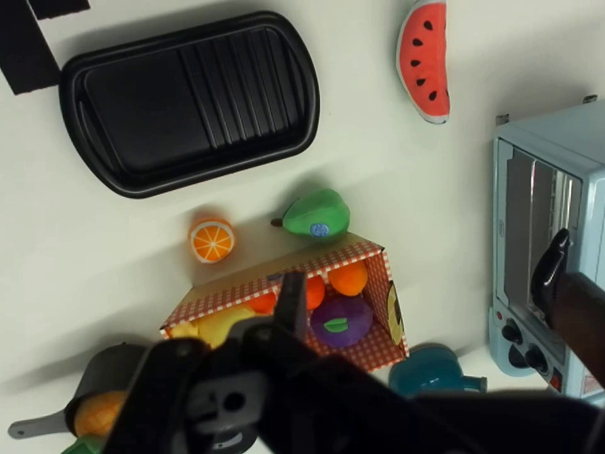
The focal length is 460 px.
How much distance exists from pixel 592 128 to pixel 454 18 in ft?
0.665

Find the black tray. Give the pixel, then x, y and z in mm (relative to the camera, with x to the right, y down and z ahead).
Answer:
(130, 116), at (-182, -118, 510)

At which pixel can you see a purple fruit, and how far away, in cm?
(342, 321), 60.3 cm

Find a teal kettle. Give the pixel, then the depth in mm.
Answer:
[429,371], 721 mm

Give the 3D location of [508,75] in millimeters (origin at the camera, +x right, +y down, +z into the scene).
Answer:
(260, -191, 566)

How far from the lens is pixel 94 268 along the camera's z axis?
581 millimetres

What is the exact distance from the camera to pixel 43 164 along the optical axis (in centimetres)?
51.8

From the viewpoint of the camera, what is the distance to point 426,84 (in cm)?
50.4

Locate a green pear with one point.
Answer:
[316, 214]

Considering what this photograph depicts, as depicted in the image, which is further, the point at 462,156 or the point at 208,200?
the point at 462,156

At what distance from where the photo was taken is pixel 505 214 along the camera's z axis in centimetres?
59.9

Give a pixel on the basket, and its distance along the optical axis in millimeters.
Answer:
(262, 270), 587 millimeters

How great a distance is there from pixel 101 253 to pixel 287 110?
0.279 metres

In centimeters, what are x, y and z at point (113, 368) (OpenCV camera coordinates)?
(-22.6, 17.1, 57.8)

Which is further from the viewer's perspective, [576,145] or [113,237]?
[113,237]

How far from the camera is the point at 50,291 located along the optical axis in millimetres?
582

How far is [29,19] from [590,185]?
55.4 cm

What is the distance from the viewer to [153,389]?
3.84 inches

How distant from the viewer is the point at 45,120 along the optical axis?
0.500 m

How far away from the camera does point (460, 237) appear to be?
26.24 inches

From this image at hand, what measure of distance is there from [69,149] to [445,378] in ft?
1.994

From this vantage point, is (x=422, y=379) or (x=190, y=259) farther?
(x=422, y=379)
